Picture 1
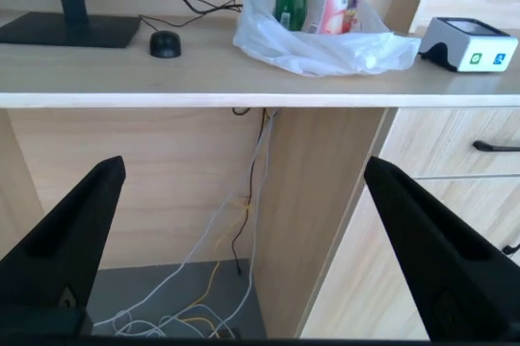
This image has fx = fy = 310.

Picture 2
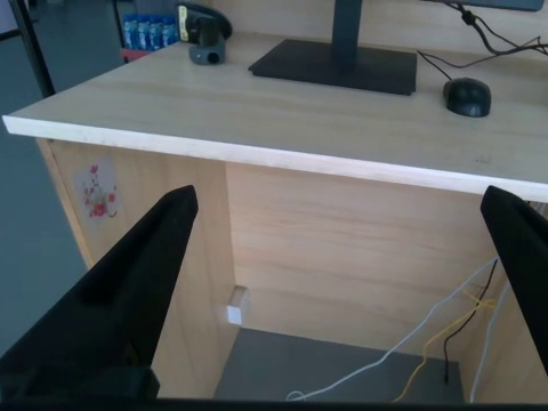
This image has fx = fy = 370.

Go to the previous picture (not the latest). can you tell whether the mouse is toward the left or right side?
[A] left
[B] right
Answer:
A
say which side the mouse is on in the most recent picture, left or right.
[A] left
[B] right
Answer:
B
